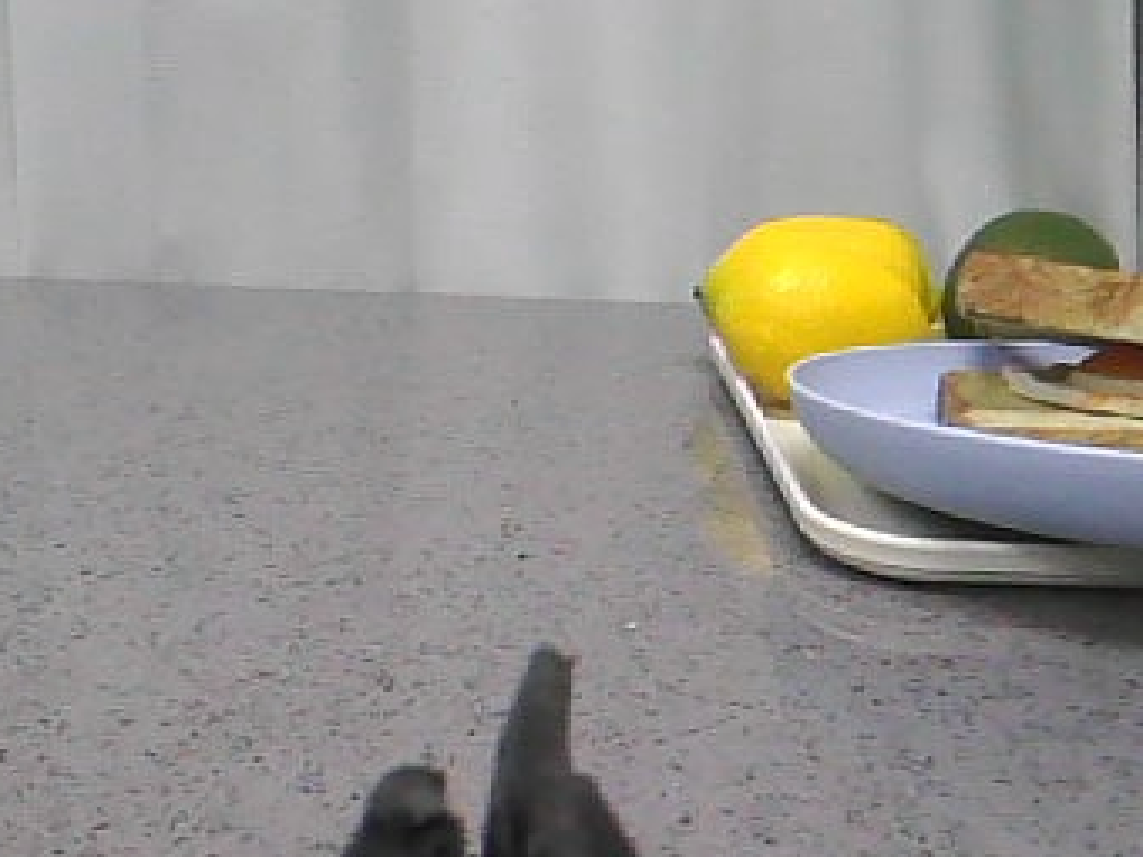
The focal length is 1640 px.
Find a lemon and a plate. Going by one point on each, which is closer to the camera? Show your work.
Lemon: at (805, 287), depth ≈ 58.9 cm
Plate: at (1063, 488), depth ≈ 40.7 cm
Comparison: 40.7 < 58.9
Closer: plate
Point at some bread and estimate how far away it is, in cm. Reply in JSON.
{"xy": [1006, 294], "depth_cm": 47.1}
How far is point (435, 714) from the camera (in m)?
0.37
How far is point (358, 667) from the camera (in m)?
0.39
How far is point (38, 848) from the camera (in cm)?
31.0
